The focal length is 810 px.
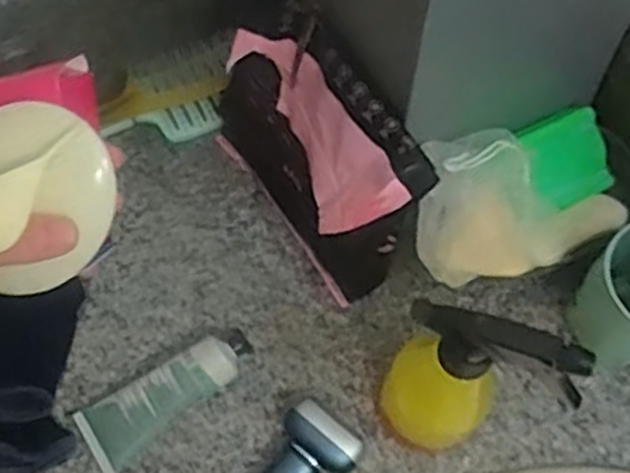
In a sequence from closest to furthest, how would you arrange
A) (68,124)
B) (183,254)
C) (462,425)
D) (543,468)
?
(68,124) → (462,425) → (543,468) → (183,254)

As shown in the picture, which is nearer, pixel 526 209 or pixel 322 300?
pixel 526 209

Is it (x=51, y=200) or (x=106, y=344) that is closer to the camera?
(x=51, y=200)

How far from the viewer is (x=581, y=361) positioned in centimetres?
39.3

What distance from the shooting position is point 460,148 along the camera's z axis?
53.8 centimetres

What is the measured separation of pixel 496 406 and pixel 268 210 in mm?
233

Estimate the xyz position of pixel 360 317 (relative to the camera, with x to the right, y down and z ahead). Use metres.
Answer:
(0.035, 0.062, 0.623)

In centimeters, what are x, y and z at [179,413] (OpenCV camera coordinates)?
(-9.7, 12.7, 58.1)

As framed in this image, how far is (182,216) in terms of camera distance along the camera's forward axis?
655 millimetres

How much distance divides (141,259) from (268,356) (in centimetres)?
12.9

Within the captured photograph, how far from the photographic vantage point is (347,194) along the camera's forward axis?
52.8 centimetres

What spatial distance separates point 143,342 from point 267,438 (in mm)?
119

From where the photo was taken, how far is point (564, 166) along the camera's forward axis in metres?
0.602

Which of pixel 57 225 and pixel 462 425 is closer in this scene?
pixel 57 225

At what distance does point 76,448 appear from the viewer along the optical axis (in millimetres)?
581

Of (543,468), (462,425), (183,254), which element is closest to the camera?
(462,425)

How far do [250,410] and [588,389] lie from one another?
0.823ft

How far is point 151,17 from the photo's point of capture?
0.636 meters

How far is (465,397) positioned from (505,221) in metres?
0.126

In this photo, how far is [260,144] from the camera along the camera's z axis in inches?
24.80

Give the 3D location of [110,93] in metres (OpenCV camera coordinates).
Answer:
(-0.171, -0.120, 0.674)

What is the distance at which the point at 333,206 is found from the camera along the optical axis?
53.2 cm

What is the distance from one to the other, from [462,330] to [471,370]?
0.123 ft
